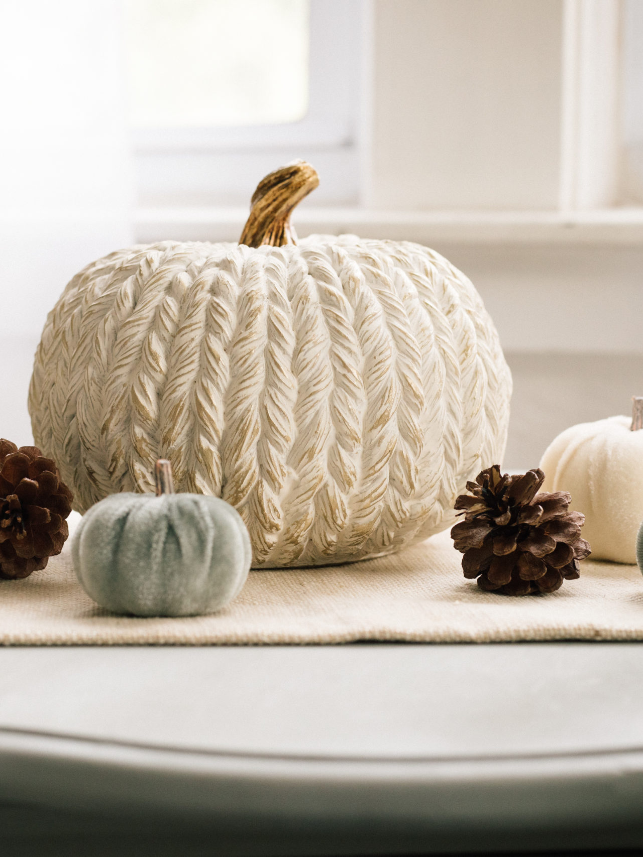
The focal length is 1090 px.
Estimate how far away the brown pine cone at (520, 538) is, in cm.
66.4
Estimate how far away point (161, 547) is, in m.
0.592
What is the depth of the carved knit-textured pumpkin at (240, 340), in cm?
70.1
